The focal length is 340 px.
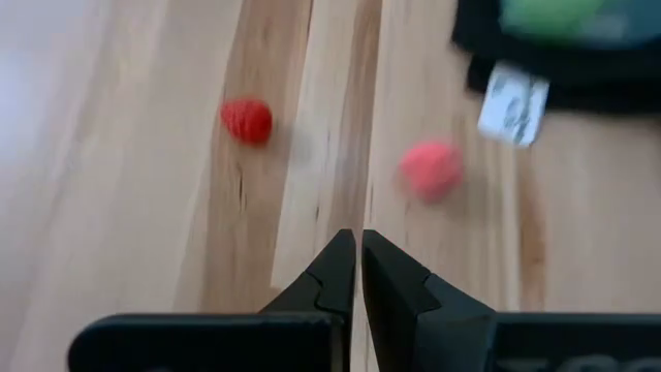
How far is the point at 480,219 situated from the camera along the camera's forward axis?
19.1 cm

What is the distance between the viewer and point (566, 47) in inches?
8.20

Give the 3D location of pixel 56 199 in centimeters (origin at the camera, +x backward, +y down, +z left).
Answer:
(-16.8, 0.5, 14.0)

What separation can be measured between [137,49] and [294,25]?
9.4 centimetres

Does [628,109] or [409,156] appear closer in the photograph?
[409,156]

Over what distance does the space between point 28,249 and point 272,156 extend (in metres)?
0.13

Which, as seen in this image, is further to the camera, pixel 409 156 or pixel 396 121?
pixel 396 121

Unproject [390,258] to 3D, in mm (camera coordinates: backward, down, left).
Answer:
(-83, 17, -14)

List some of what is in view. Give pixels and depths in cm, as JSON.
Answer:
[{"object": "ribbed red berry", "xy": [246, 120], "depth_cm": 16.9}, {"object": "white tag", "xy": [515, 103], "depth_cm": 20.5}]

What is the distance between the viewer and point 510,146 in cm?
20.5

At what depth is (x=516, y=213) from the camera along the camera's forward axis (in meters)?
0.19

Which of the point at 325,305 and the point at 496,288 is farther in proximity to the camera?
the point at 496,288

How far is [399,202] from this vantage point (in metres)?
0.19

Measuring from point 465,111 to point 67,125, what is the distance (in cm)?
22.7

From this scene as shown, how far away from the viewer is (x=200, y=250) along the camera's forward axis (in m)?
0.17

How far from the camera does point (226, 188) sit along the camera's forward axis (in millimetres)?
179

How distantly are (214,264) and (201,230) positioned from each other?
18 millimetres

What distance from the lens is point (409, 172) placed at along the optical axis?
0.575 ft
